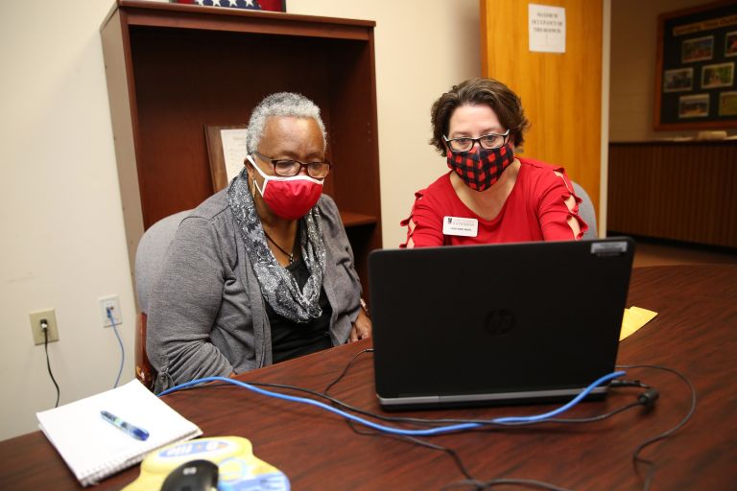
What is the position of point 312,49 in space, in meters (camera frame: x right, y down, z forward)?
(-0.25, -0.87, 2.39)

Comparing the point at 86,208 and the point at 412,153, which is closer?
the point at 86,208

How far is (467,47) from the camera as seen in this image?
2.88 m

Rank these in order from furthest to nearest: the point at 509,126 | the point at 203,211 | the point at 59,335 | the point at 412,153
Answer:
the point at 412,153, the point at 59,335, the point at 509,126, the point at 203,211

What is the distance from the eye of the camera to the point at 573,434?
71 centimetres

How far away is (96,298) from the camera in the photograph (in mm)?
2010

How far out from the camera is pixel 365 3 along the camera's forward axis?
8.23 ft

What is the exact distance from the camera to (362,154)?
7.58 ft

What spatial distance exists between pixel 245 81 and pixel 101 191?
0.73m

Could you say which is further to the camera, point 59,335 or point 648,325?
point 59,335

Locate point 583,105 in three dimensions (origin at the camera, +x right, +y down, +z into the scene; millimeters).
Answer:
(1206, -787, 2998)

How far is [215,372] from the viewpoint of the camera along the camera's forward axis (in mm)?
1114

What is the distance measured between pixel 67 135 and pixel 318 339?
123 cm

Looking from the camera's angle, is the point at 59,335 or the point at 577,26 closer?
the point at 59,335

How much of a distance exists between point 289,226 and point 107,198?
945 mm

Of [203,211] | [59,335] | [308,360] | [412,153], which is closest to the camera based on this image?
[308,360]

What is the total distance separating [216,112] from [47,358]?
1120mm

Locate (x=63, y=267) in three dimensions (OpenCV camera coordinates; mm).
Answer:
(-1103, 78, 1938)

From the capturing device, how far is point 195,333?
3.85 ft

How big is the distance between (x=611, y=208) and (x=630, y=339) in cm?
488

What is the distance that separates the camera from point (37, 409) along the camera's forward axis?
1.94m

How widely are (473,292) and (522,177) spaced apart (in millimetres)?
962

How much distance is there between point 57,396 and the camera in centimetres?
196
